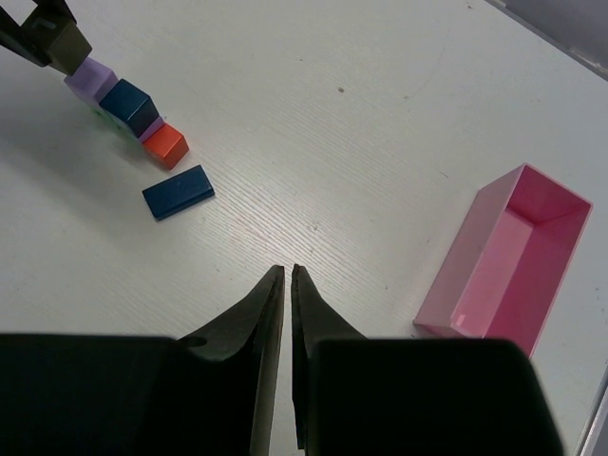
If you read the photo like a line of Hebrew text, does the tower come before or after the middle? after
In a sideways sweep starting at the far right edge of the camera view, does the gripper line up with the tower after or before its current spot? after
